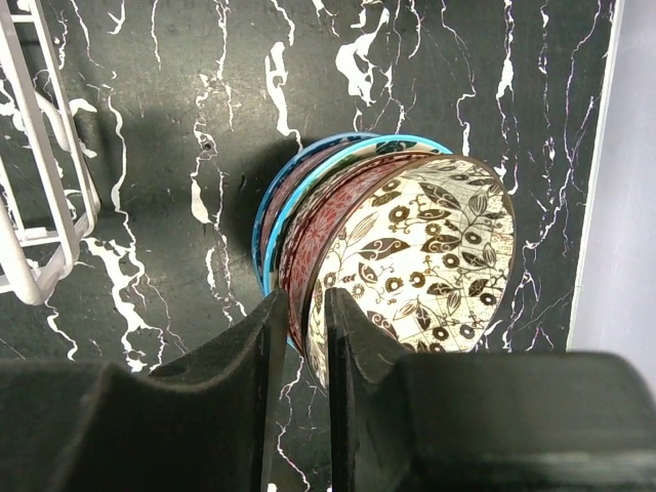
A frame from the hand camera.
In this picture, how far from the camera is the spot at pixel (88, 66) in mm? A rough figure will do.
The camera is 201 millimeters from the spot at pixel (88, 66).

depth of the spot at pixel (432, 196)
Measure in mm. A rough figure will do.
It's 197 millimeters away.

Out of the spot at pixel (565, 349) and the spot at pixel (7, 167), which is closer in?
The closer one is the spot at pixel (7, 167).

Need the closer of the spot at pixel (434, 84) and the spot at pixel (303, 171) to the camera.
The nearer one is the spot at pixel (303, 171).

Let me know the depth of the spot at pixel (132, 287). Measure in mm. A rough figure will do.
That's 239 millimeters.

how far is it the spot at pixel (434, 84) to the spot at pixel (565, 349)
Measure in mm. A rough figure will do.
Roughly 321 millimeters in a straight line.

